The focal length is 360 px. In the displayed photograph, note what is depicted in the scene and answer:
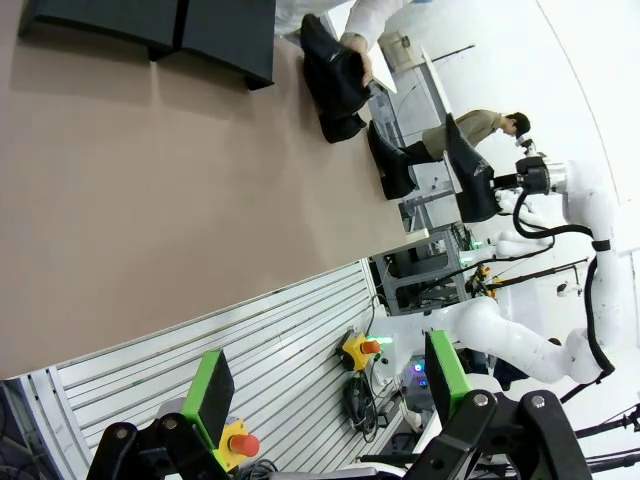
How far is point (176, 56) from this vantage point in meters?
0.502

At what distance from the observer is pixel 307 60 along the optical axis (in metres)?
0.835

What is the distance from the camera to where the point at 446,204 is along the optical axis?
13.362 feet

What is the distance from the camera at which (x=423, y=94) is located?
4.321 m

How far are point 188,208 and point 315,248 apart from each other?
0.995 ft

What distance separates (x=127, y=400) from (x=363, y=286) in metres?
0.818

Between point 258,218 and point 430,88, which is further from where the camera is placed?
point 430,88

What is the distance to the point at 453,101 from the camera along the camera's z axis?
3.896 m

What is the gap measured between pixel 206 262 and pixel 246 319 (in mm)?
258

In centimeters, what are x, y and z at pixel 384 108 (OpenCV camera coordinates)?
(85.1, -187.0, 466.8)

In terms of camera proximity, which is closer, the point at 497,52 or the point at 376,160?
the point at 376,160

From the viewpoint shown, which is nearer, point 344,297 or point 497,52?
point 344,297

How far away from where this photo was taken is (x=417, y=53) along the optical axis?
411.1 centimetres

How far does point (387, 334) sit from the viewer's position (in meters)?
1.031

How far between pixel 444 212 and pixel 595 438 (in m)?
2.982

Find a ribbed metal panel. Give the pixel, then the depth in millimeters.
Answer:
(281, 345), 775 millimeters

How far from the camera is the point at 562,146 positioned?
3246 millimetres

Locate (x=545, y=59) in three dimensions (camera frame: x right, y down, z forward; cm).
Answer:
(253.4, -211.3, 318.9)
